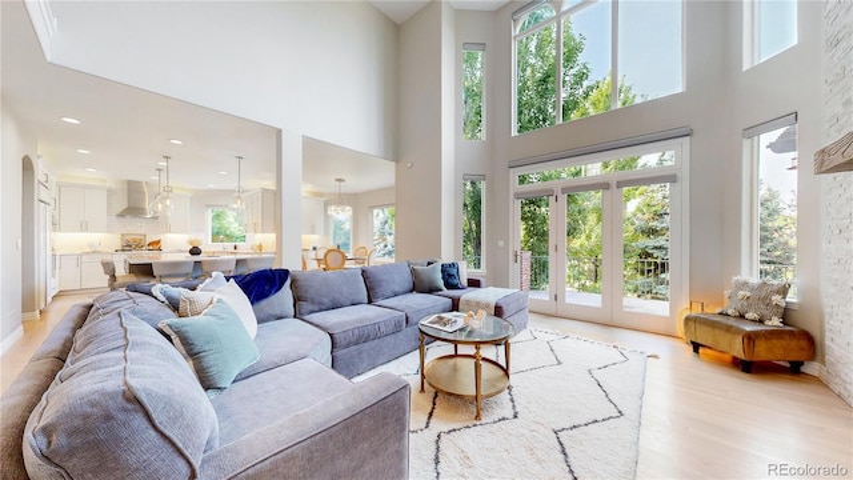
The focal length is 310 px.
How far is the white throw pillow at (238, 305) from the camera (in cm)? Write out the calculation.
Endpoints: (214, 289), (255, 338)
True span ≈ 40.9 cm
Apparent span = √((255 - 214)² + (338 - 289)²) = 64 px
Depth = focal length · true span / apparent span = 310 · 40.9 / 64 = 198.1 cm
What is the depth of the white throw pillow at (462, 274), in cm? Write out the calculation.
Endpoints: (461, 260), (465, 288)
True span ≈ 39.2 cm
Apparent span = √((465 - 461)² + (288 - 260)²) = 28 px
Depth = focal length · true span / apparent span = 310 · 39.2 / 28 = 434.0 cm
